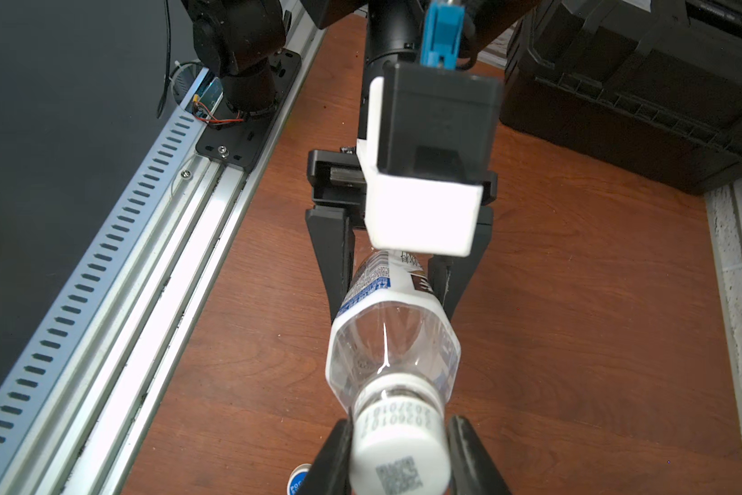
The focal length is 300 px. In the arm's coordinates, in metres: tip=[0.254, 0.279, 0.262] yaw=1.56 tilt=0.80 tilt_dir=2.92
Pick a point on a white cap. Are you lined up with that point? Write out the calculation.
White cap: at (399, 455)
Going straight down, the gripper lands at: (405, 437)
Error right in the image ≈ -0.005 m
Error up in the image ≈ -0.001 m
Image right, in the arm's axes = (cos(yaw), sin(yaw)) = (cos(1.56), sin(1.56)) = (0.011, 1.000)
Image up, in the arm's axes = (-sin(yaw), cos(yaw)) = (-1.000, 0.011)
Move = error right × image right + error up × image up = -0.005 × (0.011, 1.000) + (-0.001) × (-1.000, 0.011) = (0.001, -0.005) m
Target = tip + move = (0.254, 0.279) + (0.001, -0.005) = (0.255, 0.274) m
Distance to move = √(0.001² + (-0.005)²) = 0.005 m
Lined up (within 0.02 m)? 0.005 < 0.02, so yes
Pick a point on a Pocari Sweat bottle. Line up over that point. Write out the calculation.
Pocari Sweat bottle: at (393, 356)
Going straight down, the gripper lands at: (405, 437)
Error right in the image ≈ -0.004 m
Error up in the image ≈ 0.022 m
Image right, in the arm's axes = (cos(yaw), sin(yaw)) = (cos(1.56), sin(1.56)) = (0.011, 1.000)
Image up, in the arm's axes = (-sin(yaw), cos(yaw)) = (-1.000, 0.011)
Move = error right × image right + error up × image up = -0.004 × (0.011, 1.000) + 0.022 × (-1.000, 0.011) = (-0.022, -0.004) m
Target = tip + move = (0.254, 0.279) + (-0.022, -0.004) = (0.232, 0.275) m
Distance to move = √((-0.022)² + (-0.004)²) = 0.022 m
Lined up to begin with (within 0.02 m)? 0.022 ≥ 0.02, so no
